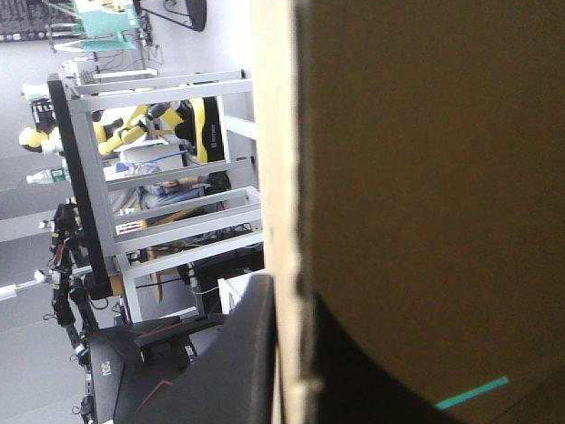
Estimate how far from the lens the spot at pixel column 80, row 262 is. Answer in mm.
I'd say 2014 millimetres.
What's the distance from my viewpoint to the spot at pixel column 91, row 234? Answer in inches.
About 66.5 inches.
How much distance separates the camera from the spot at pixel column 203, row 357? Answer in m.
About 0.080 metres.
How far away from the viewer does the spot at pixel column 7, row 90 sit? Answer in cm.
Maybe 463.5 centimetres.
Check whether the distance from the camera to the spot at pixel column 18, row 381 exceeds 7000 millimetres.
no
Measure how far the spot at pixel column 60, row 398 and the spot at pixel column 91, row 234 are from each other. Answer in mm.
About 1799 millimetres apart.
